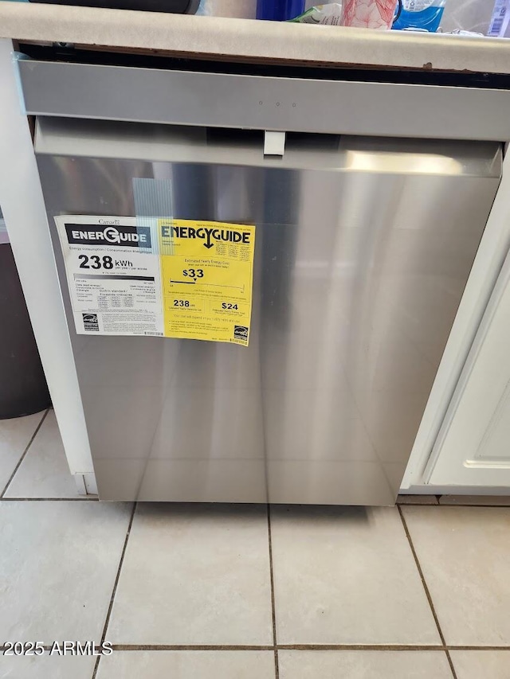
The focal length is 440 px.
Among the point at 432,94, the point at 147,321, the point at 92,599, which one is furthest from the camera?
the point at 92,599

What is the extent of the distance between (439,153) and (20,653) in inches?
43.6

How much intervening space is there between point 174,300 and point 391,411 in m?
0.46

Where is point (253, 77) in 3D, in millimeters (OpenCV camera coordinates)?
(-3, -346, 583)

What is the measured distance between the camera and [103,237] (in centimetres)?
67

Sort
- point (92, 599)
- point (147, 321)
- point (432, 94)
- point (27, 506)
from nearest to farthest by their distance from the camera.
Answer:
point (432, 94)
point (147, 321)
point (92, 599)
point (27, 506)

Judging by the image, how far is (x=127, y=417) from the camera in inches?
33.4

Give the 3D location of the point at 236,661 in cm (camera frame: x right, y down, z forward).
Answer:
(-3, 59, 81)

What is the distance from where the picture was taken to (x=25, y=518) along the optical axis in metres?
1.03

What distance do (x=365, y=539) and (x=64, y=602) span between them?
2.15ft

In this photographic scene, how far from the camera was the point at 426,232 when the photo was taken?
678mm

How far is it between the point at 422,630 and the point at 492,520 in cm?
36

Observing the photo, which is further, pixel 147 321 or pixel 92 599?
pixel 92 599

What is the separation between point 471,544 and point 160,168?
41.0 inches

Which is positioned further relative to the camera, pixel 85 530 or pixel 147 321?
pixel 85 530

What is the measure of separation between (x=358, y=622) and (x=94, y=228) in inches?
34.5

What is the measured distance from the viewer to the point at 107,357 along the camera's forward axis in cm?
78

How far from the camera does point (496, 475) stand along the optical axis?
969mm

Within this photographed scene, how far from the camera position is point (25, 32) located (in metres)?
0.55

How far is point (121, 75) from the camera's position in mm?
577

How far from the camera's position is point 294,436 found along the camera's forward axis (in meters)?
0.88

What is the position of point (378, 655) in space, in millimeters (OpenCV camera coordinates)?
(231, 593, 828)

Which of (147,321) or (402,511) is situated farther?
(402,511)
